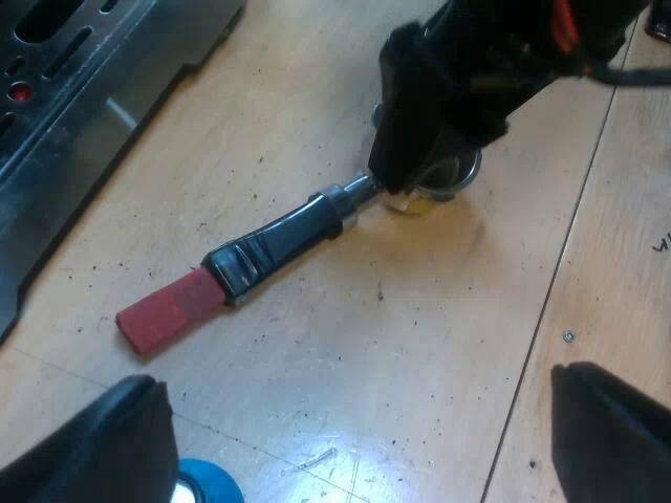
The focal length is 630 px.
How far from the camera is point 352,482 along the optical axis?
0.286 metres

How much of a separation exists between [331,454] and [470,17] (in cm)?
19.2

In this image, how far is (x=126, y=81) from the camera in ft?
1.037

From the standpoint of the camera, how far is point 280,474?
284mm

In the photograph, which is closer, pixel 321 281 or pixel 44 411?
pixel 44 411

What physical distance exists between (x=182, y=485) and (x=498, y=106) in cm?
18.1

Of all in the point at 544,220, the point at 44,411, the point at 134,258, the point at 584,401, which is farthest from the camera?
the point at 544,220

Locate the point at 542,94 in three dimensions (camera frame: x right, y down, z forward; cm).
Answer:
(12.6, -11.0, 40.8)

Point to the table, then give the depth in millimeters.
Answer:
(440, 346), 322 millimeters

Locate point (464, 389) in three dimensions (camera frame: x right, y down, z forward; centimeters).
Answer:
(5.9, 6.0, 31.3)

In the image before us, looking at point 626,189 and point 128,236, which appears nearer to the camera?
point 128,236

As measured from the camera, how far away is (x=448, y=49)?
226 millimetres

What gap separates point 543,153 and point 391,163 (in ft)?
0.478

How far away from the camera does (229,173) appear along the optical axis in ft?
1.159

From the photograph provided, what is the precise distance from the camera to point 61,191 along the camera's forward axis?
0.975 ft

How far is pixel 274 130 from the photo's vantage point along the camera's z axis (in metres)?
0.371

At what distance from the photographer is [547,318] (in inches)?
13.22

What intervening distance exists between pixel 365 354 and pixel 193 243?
10.6 centimetres
